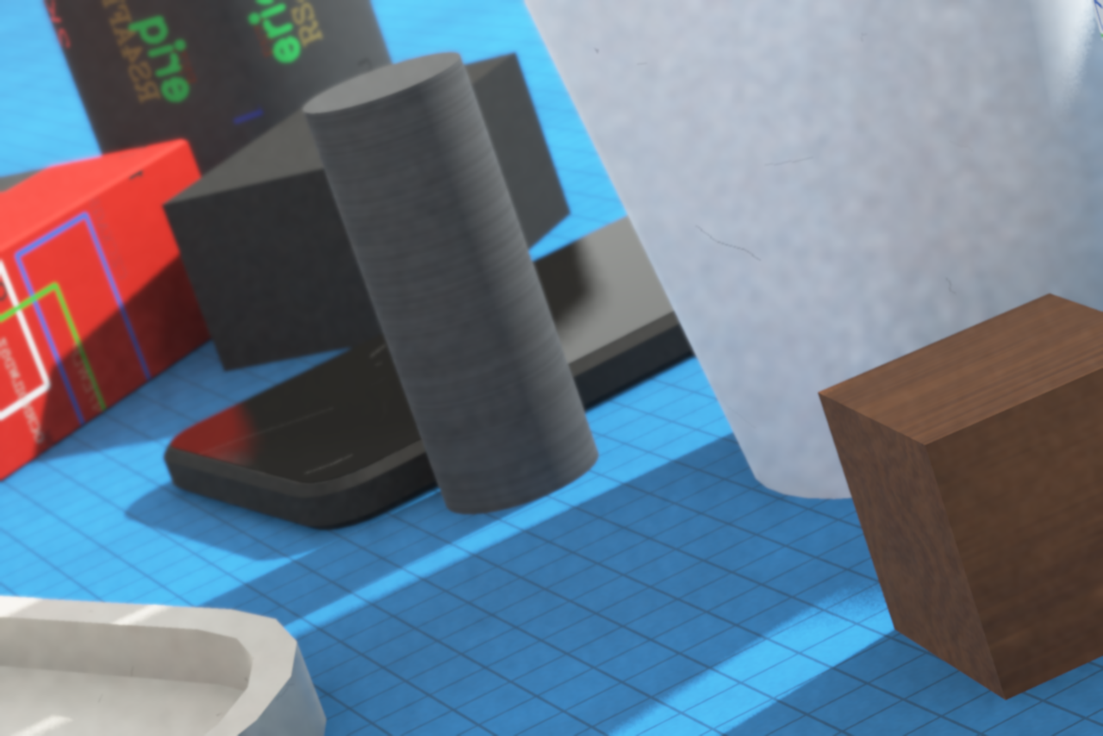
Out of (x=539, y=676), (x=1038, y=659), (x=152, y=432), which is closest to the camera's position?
(x=1038, y=659)

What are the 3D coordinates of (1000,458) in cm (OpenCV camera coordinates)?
(5.0, 1.0, 35.6)

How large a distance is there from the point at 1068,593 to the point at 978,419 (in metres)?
0.023

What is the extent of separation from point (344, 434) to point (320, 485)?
0.022 metres

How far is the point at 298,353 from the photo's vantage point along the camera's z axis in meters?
0.611

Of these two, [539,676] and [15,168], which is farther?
[15,168]

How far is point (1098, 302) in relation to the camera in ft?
1.420

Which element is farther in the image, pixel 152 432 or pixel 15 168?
pixel 15 168

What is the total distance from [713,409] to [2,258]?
0.168m

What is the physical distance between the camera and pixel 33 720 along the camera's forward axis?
17.90 inches

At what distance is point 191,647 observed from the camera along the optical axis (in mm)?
444

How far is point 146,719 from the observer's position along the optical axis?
440 mm

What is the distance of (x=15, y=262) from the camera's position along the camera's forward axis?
0.605m

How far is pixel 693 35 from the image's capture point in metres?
0.412

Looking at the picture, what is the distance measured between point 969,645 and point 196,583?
0.554ft

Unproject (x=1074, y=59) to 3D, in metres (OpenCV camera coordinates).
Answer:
(0.069, -0.041, 0.424)

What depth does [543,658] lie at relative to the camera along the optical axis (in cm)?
42.1

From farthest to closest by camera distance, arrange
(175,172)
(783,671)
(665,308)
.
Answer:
(175,172) → (665,308) → (783,671)

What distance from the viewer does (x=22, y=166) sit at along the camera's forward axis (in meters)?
0.923

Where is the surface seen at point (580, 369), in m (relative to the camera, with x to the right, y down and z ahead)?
(0.005, 0.000, 0.516)

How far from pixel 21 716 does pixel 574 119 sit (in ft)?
1.008

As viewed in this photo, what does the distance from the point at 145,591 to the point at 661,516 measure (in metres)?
0.093

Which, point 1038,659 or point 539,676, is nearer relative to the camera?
point 1038,659
